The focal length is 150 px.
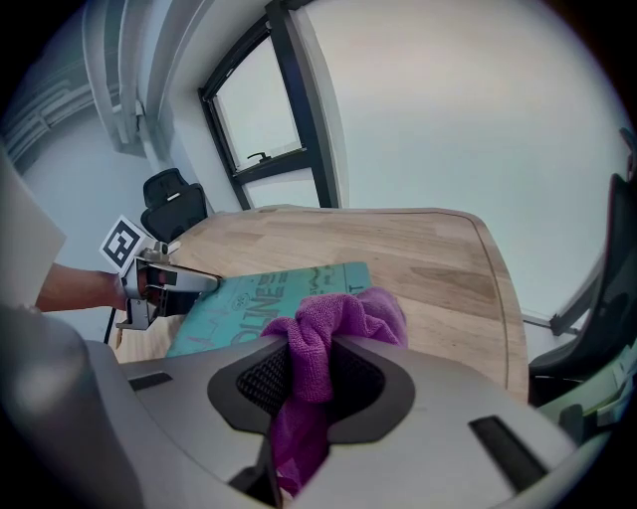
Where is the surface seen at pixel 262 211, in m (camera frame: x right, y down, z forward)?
(-0.238, -0.207, 0.602)

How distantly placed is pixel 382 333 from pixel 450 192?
722 mm

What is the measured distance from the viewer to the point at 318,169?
26.27 inches

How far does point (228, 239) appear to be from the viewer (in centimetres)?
45.8

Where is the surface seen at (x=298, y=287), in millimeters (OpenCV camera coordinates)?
(-23, 33, 172)

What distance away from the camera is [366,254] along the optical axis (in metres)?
0.245

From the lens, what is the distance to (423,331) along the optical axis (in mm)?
129

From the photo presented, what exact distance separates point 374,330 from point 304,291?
0.088 m

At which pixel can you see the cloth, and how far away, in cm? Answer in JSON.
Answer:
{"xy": [340, 317], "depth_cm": 10.4}

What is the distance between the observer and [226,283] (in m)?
0.209

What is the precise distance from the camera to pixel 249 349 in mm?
71

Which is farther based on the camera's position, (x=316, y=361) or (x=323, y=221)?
(x=323, y=221)

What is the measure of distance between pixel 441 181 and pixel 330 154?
527 mm

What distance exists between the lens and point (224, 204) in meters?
1.165

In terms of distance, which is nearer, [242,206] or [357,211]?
[357,211]

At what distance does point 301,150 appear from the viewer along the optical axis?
679 millimetres

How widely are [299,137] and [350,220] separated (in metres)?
0.616

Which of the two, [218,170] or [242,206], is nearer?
[218,170]
